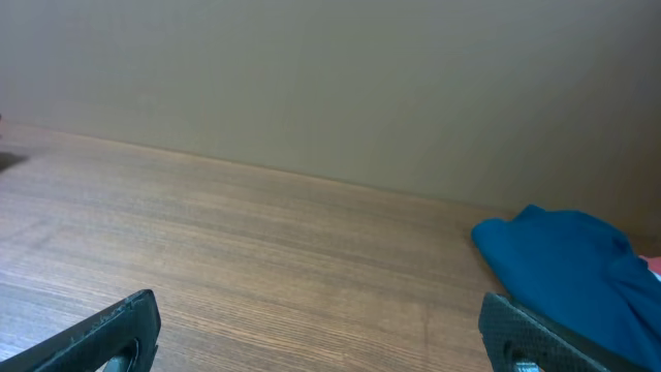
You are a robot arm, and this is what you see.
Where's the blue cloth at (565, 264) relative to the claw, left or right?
right

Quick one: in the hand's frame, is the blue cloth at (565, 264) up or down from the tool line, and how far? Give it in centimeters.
down 19.2 centimeters

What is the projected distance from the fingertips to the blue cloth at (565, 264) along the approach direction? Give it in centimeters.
about 26.9 centimeters

